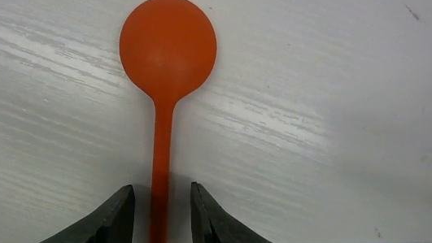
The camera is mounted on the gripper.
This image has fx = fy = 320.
[request] Quick check: fingertips to the orange-red round-bowled spoon @ column 168, row 37, along the approach axis, how far in inches?
[reply] 1.4 in
[request] With a tolerance of 1.1 in, is the gripper pointed at the orange-red round-bowled spoon @ column 168, row 37? Reply YES or NO.
[reply] NO
